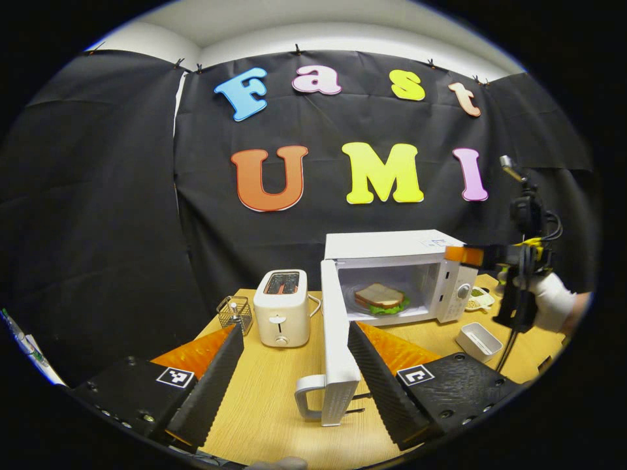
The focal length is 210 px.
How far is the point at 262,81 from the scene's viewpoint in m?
0.678

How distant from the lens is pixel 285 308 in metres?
0.406

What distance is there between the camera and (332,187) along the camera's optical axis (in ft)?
2.605

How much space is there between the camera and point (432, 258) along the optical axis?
0.432 metres

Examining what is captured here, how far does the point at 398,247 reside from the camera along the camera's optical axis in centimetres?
48.3

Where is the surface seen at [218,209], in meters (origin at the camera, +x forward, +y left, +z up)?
(0.753, 0.371, 0.117)

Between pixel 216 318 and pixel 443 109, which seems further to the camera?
pixel 443 109

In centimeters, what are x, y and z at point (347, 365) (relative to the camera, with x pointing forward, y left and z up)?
(15.2, -3.3, -13.2)

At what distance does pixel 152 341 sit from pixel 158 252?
0.425 meters

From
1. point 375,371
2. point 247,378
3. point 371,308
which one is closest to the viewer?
point 375,371

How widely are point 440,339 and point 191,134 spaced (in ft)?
3.912

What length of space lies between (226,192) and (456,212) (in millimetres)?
989

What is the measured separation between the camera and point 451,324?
0.451 meters

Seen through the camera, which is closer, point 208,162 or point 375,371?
point 375,371

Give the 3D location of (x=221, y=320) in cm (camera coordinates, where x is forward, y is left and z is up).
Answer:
(47.1, 24.1, -25.9)

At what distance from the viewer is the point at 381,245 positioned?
0.508 m

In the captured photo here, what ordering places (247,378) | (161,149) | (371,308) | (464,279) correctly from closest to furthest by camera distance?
1. (247,378)
2. (464,279)
3. (371,308)
4. (161,149)

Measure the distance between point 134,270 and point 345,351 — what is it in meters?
0.752

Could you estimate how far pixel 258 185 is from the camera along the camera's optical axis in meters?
0.763

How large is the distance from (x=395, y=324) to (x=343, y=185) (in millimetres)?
594

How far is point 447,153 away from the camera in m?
0.750

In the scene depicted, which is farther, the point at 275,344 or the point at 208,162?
the point at 208,162

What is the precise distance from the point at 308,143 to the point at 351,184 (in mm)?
252
